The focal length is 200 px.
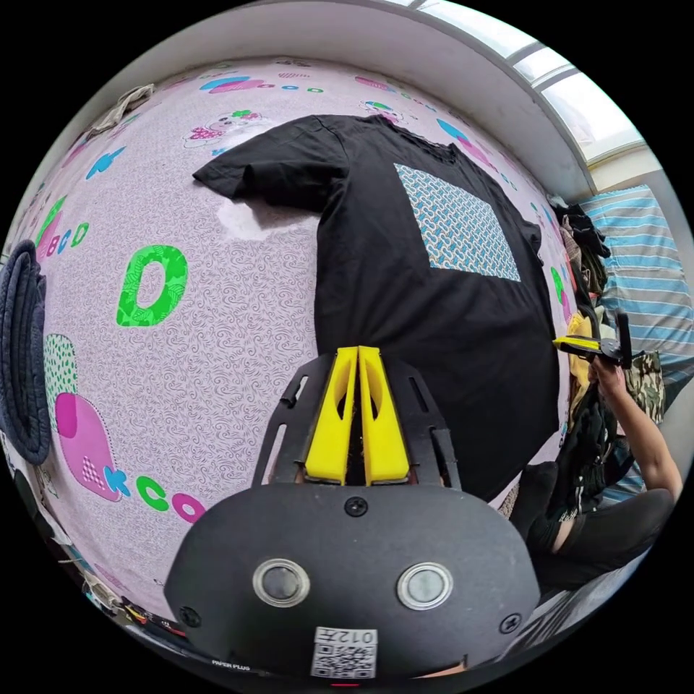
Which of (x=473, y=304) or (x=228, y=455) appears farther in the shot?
(x=473, y=304)

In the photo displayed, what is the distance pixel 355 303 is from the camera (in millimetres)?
210

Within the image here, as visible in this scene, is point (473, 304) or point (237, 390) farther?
point (473, 304)

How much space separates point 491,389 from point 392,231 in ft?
0.906

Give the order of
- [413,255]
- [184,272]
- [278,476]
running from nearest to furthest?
[278,476] → [184,272] → [413,255]

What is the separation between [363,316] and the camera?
21.2 centimetres

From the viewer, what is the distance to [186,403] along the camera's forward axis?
15.2 cm

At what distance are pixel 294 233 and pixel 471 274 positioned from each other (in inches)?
10.43

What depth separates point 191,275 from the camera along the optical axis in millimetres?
160

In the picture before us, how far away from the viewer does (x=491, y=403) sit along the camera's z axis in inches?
10.65

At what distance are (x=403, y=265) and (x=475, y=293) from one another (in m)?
0.133

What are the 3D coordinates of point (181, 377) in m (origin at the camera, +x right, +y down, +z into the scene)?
(-0.159, 0.024, 0.153)

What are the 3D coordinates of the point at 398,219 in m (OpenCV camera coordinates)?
(0.068, -0.183, 0.242)

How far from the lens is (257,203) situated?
0.608 feet

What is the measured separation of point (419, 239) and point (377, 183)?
0.109 metres

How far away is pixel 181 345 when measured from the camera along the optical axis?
0.509 feet

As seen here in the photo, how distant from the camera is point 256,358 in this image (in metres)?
0.179

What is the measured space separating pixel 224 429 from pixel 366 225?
0.902ft

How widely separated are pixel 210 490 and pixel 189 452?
0.148 feet

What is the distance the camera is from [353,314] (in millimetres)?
208

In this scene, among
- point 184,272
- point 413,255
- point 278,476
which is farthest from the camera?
point 413,255

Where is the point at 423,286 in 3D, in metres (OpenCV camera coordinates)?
(0.094, -0.083, 0.241)

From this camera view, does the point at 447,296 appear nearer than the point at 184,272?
No
